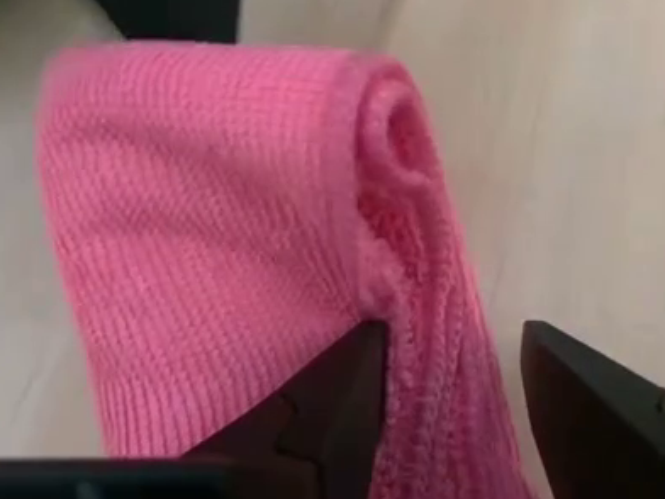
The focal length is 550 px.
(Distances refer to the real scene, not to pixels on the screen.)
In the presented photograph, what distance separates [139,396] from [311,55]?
0.230ft

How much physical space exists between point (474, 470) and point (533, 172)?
2.72 inches

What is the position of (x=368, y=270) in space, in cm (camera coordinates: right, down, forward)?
(0.7, 0.4, 10.3)

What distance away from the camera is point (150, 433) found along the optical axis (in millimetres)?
108

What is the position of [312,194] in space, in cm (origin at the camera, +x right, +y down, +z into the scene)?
(-0.3, -0.9, 9.4)

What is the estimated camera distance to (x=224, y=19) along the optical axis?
0.355 feet

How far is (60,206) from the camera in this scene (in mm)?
112

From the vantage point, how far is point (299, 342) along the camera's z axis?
0.106 meters

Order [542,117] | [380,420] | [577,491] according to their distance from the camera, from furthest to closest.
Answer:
[542,117], [380,420], [577,491]

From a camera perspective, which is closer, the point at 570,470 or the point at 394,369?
the point at 570,470

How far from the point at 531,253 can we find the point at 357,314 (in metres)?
0.046

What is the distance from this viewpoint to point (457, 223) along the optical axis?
0.411 feet

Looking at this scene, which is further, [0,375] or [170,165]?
[0,375]

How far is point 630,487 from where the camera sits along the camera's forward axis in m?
0.062

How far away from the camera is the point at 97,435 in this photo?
128 mm

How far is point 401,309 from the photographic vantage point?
0.353 ft

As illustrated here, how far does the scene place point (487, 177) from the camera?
12.9cm

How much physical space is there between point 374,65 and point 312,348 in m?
0.053

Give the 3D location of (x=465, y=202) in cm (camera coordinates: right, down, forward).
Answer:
(3.2, -1.1, 12.8)

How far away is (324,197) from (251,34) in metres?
0.081

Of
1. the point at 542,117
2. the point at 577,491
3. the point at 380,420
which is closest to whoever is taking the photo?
the point at 577,491

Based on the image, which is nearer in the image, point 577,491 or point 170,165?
point 577,491
